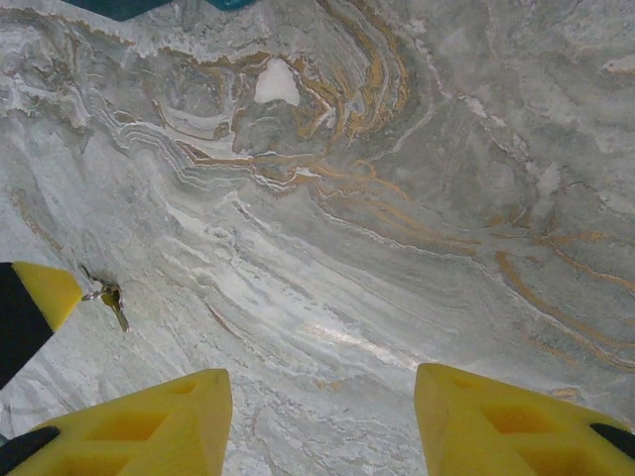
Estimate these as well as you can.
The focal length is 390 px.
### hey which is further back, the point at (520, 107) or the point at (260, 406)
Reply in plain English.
The point at (260, 406) is deeper.

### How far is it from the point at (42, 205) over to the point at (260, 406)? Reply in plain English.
approx 191 millimeters

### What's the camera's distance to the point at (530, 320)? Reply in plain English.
Approximately 125 millimeters.

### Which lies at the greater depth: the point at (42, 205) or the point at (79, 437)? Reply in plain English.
The point at (42, 205) sits farther back.

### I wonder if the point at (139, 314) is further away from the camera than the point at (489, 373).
Yes.

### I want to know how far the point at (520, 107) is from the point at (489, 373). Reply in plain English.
My estimate is 89 millimeters.

